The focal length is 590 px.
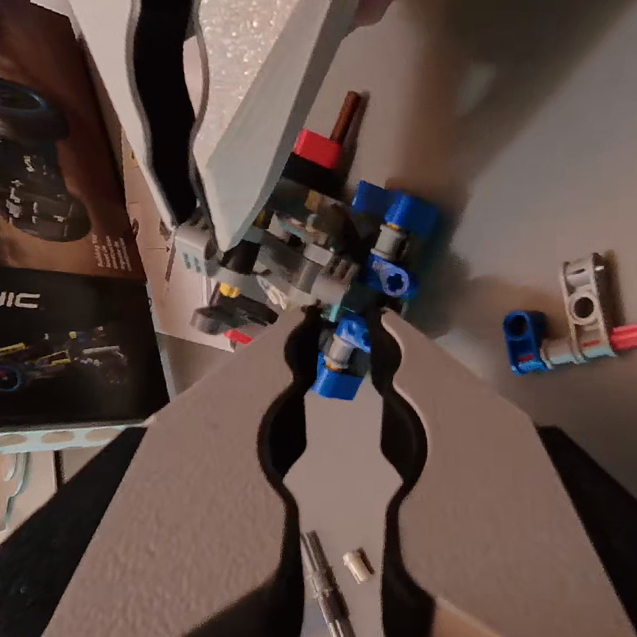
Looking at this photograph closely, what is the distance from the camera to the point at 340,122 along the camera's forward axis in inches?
7.57

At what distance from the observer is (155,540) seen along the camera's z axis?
75 mm

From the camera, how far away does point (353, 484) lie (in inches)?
7.40

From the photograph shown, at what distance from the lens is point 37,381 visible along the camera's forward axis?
24.0 centimetres

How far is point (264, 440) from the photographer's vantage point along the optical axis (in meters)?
0.092

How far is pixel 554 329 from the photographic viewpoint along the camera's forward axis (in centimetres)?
14.1
